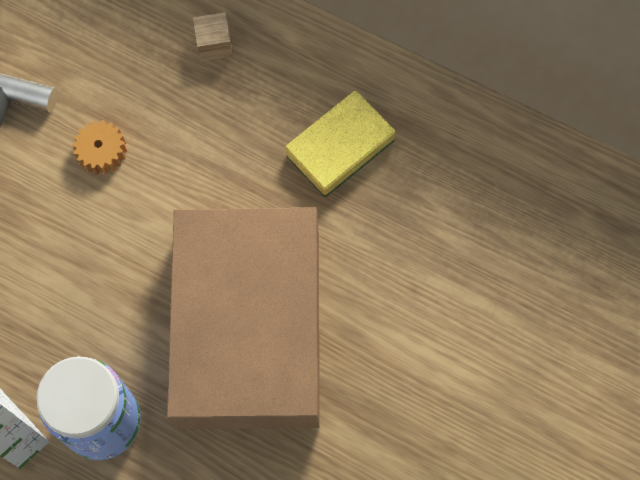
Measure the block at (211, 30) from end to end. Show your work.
Actual size ≈ 4.6 cm
Endpoints: (209, 15), (216, 58)
Size in pixels = √((216 − 209)² + (58 − 15)²) = 44 px
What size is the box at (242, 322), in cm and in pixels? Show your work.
Actual size ≈ 21.1 cm
Endpoints: (242, 209), (243, 428)
Size in pixels = √((243 − 242)² + (428 − 209)²) = 219 px
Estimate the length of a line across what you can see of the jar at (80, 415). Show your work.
Actual size ≈ 7.5 cm
Endpoints: (58, 438), (118, 378)
Size in pixels = √((118 − 58)² + (438 − 378)²) = 85 px
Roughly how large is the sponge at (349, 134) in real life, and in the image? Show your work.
Actual size ≈ 10.0 cm
Endpoints: (303, 173), (377, 112)
Size in pixels = √((377 − 303)² + (173 − 112)²) = 96 px
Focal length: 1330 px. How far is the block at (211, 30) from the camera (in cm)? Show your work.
Depth = focal length × actual size / size in pixels = 1330 × 4.6 / 44 = 139.0 cm
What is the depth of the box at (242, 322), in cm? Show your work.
Depth = focal length × actual size / size in pixels = 1330 × 21.1 / 219 = 128.1 cm
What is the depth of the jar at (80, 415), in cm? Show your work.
Depth = focal length × actual size / size in pixels = 1330 × 7.5 / 85 = 117.4 cm
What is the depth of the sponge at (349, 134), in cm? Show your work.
Depth = focal length × actual size / size in pixels = 1330 × 10.0 / 96 = 138.5 cm
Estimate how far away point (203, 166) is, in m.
1.377
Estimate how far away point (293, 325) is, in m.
1.257
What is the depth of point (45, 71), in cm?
141.8
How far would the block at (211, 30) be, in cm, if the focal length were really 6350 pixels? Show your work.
Depth = focal length × actual size / size in pixels = 6350 × 4.6 / 44 = 663.9 cm
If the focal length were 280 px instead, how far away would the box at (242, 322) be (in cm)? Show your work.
Depth = focal length × actual size / size in pixels = 280 × 21.1 / 219 = 27.0 cm
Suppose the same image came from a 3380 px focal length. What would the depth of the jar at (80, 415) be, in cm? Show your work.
Depth = focal length × actual size / size in pixels = 3380 × 7.5 / 85 = 298.2 cm
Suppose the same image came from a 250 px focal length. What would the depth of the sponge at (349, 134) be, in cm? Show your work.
Depth = focal length × actual size / size in pixels = 250 × 10.0 / 96 = 26.0 cm
